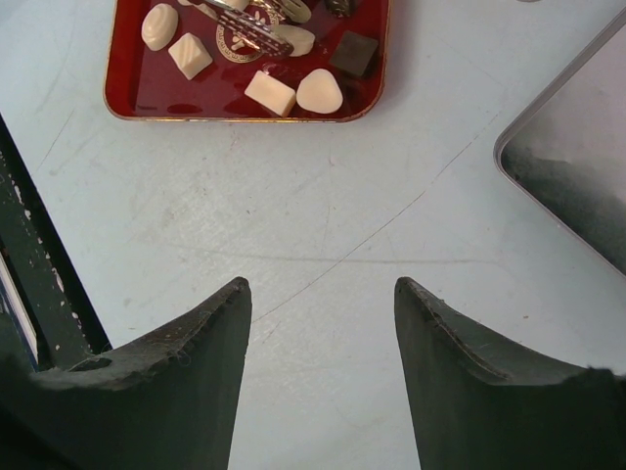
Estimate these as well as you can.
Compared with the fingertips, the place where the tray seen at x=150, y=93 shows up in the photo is higher.
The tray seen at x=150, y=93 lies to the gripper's left.
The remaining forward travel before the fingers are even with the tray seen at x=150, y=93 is 9.8 inches.
